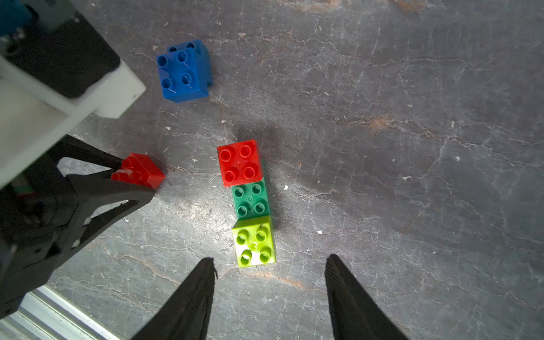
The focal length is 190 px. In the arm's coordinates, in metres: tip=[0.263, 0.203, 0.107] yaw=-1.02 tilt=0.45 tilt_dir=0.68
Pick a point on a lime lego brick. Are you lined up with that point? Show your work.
Lime lego brick: pixel (252, 230)
Going straight down, the gripper lands at: (273, 230)
Offset right in the picture ≈ -0.017 m
Offset up in the picture ≈ 0.000 m
Picture right, in the arm's axes = (cos(yaw), sin(yaw)) = (cos(-1.02), sin(-1.02)) = (0.523, -0.852)
Picture up, in the arm's axes = (-sin(yaw), cos(yaw)) = (0.852, 0.523)
Move = offset right × picture right + offset up × picture up = -0.017 × (0.523, -0.852) + 0.000 × (0.852, 0.523) = (-0.009, 0.014) m
New position = tip + move = (0.263, 0.203) + (-0.009, 0.014) = (0.254, 0.217) m
Length of the move = √((-0.009)² + 0.014²) = 0.017 m
Lined up (within 0.02 m)? 0.017 < 0.02, so yes
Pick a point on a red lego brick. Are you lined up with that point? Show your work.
Red lego brick: pixel (238, 156)
Going straight down, the gripper lands at: (273, 230)
Offset right in the picture ≈ -0.029 m
Offset up in the picture ≈ 0.056 m
Picture right, in the arm's axes = (cos(yaw), sin(yaw)) = (cos(-1.02), sin(-1.02)) = (0.523, -0.852)
Picture up, in the arm's axes = (-sin(yaw), cos(yaw)) = (0.852, 0.523)
Move = offset right × picture right + offset up × picture up = -0.029 × (0.523, -0.852) + 0.056 × (0.852, 0.523) = (0.033, 0.054) m
New position = tip + move = (0.263, 0.203) + (0.033, 0.054) = (0.296, 0.257) m
Length of the move = √(0.033² + 0.054²) = 0.063 m
Lined up (within 0.02 m)? 0.063 ≥ 0.02, so no
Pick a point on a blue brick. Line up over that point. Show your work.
Blue brick: pixel (184, 65)
Going straight down, the gripper lands at: (273, 230)
Offset right in the picture ≈ -0.071 m
Offset up in the picture ≈ 0.122 m
Picture right, in the arm's axes = (cos(yaw), sin(yaw)) = (cos(-1.02), sin(-1.02)) = (0.523, -0.852)
Picture up, in the arm's axes = (-sin(yaw), cos(yaw)) = (0.852, 0.523)
Move = offset right × picture right + offset up × picture up = -0.071 × (0.523, -0.852) + 0.122 × (0.852, 0.523) = (0.067, 0.124) m
New position = tip + move = (0.263, 0.203) + (0.067, 0.124) = (0.330, 0.327) m
Length of the move = √(0.067² + 0.124²) = 0.141 m
Already lined up (within 0.02 m)? 0.141 ≥ 0.02, so no
